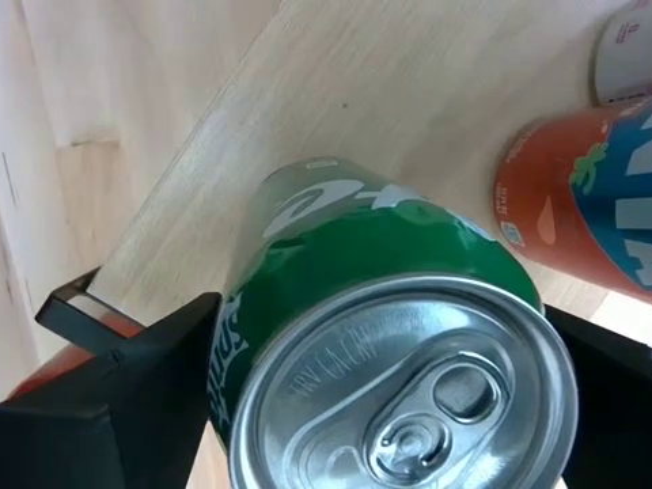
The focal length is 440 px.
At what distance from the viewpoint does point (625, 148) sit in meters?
0.118

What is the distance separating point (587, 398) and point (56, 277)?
34.0cm

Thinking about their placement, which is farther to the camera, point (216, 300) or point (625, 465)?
point (216, 300)

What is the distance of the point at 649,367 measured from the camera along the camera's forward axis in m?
0.068

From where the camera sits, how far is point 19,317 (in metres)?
0.320

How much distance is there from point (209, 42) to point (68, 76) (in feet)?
0.320

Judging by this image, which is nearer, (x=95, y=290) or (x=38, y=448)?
(x=38, y=448)

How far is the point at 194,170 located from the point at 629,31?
17.9 centimetres

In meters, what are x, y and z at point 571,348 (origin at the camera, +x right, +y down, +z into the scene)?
(0.045, 0.019, 0.079)

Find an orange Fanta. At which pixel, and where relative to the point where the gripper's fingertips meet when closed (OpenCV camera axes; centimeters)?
(635, 204), offset (6.7, -2.8, 0.1)

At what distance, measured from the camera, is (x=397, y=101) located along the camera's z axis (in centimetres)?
18.1

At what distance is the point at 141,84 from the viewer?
0.995 ft

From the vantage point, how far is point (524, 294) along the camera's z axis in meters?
0.067

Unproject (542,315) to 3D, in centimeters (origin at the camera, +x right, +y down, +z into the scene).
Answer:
(3.3, 1.1, 6.6)

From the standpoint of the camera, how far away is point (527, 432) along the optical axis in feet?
0.228

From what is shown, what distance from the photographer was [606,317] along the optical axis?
1.218 ft

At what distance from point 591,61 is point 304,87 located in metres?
0.125

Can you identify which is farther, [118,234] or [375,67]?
[118,234]
